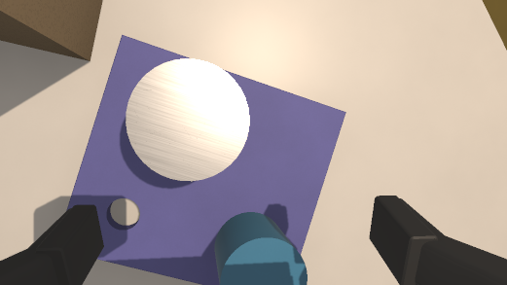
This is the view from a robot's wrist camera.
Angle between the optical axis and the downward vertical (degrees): 11 deg
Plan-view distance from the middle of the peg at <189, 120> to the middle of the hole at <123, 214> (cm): 6.7 centimeters
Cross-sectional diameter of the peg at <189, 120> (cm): 5.4 centimeters
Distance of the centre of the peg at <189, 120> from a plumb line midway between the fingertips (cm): 4.0 centimeters
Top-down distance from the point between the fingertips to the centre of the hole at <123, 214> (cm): 5.9 centimeters
